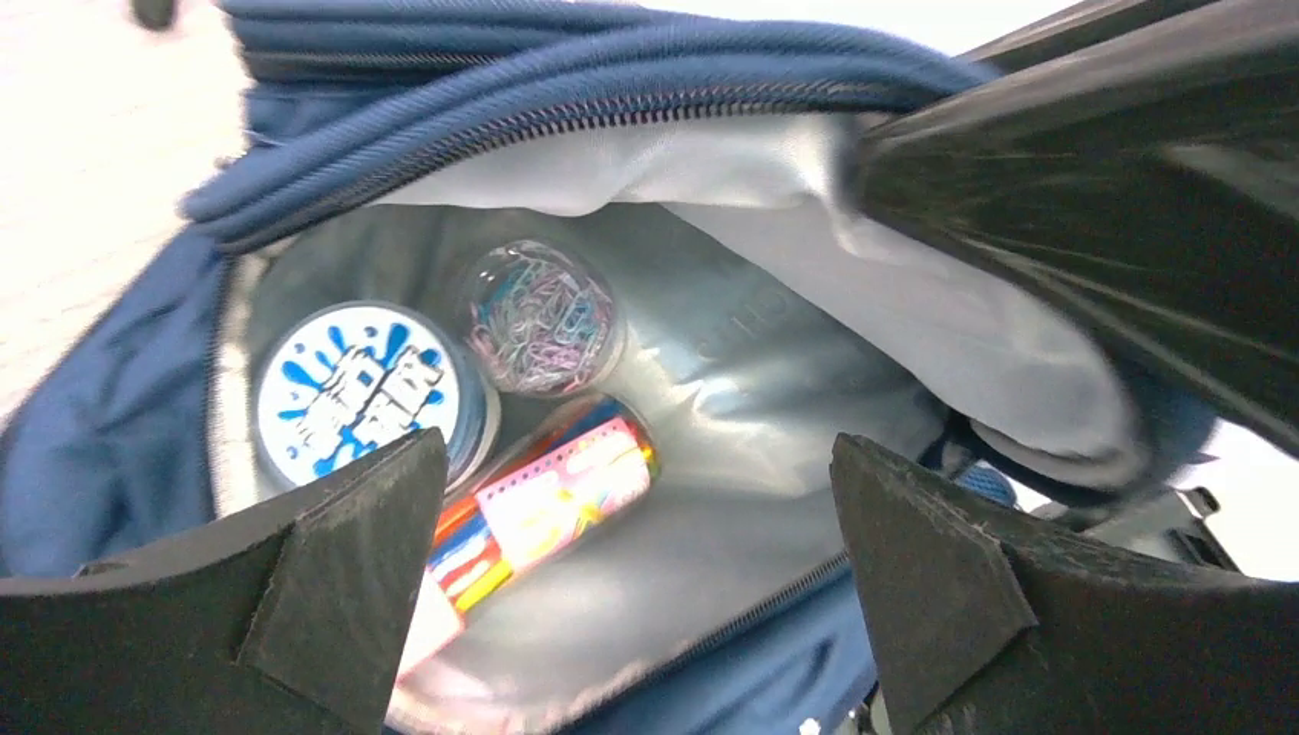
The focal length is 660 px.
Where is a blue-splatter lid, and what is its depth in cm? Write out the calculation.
Position in the image: (366, 375)
Opposite edges: (256, 394), (487, 392)
Size in pixels = sqrt((487 - 256)**2 + (394 - 392)**2) = 231 px
True size ~ 6.9 cm
Depth = focal length * true size / size in pixels = 660 * 6.9 / 231 = 19.7 cm
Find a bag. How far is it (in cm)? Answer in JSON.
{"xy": [633, 133], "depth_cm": 9.9}
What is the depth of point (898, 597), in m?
0.113
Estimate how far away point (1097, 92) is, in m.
0.070
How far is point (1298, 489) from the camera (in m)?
0.262
